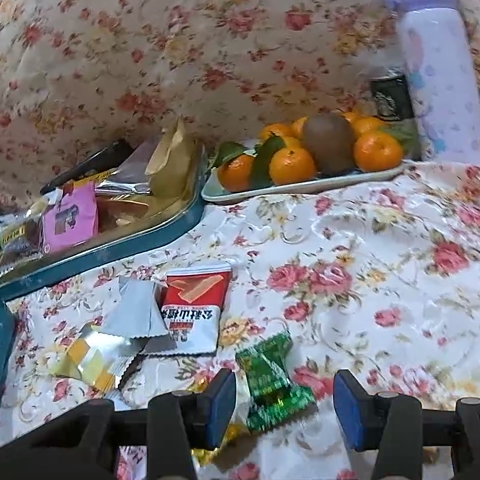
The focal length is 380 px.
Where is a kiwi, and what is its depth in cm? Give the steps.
Position in the image: (326, 133)
Endpoints: (303, 145), (353, 144)
Apparent size = √((353 - 303)² + (145 - 144)²) = 50 px
True size ≈ 4.6 cm
Distance from the camera = focal length × true size / apparent size = 380 × 4.6 / 50 = 35.0 cm
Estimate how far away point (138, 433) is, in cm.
8.2
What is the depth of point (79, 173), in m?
0.417
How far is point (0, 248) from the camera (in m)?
0.353
